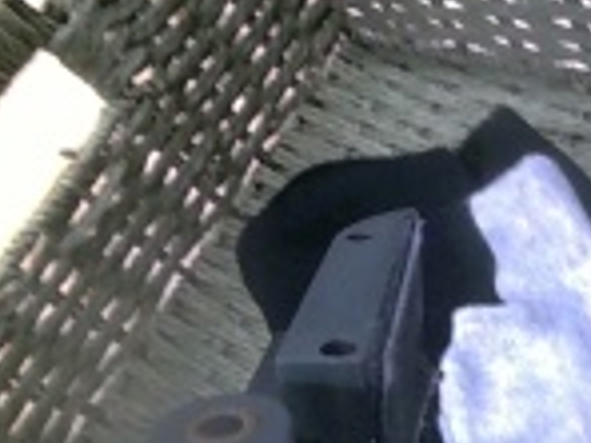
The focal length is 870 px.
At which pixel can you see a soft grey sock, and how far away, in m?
(549, 349), 0.205 m

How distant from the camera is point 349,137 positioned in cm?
31.4

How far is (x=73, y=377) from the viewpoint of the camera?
0.295 metres

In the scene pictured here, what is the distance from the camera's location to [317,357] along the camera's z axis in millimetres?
74

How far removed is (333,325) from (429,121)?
0.229m

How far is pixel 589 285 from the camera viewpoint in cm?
21.1

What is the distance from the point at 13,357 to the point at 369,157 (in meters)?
0.125

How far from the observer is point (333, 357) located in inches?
2.98

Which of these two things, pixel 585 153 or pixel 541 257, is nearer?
pixel 541 257

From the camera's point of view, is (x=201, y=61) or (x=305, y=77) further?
(x=305, y=77)

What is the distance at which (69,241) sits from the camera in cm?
27.7

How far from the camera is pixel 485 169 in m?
0.270

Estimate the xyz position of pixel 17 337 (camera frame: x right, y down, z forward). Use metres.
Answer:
(-0.078, 0.034, 0.275)

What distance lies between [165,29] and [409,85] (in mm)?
86

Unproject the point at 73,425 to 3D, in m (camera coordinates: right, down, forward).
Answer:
(-0.069, 0.066, 0.301)

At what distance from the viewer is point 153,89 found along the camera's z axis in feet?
0.920

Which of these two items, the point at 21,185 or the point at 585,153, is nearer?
the point at 585,153

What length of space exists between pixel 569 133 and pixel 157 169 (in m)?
0.132
